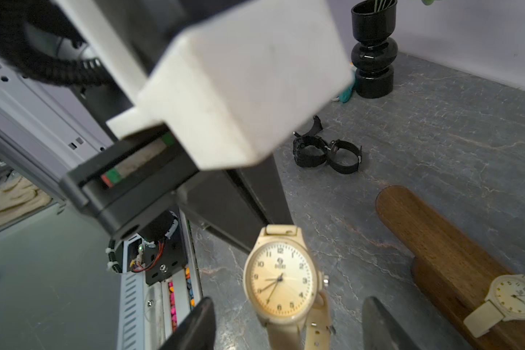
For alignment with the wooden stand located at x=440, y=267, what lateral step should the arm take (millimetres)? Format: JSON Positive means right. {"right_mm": 151}
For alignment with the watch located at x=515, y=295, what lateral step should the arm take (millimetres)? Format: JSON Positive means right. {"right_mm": 188}
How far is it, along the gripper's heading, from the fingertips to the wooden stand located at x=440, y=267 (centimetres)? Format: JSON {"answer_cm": 11.7}
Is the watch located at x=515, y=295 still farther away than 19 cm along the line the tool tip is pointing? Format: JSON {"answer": false}
